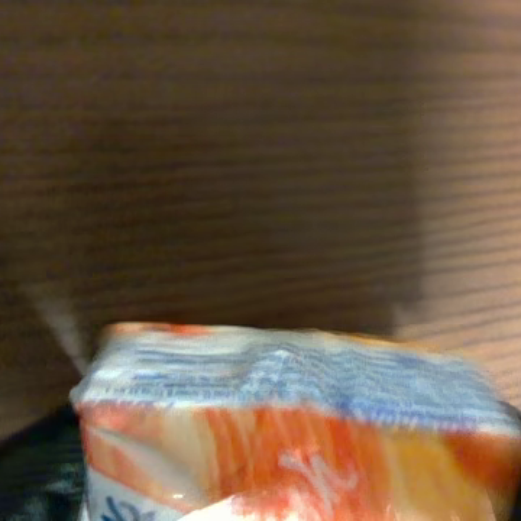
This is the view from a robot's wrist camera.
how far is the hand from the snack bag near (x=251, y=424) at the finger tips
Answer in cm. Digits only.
2.9
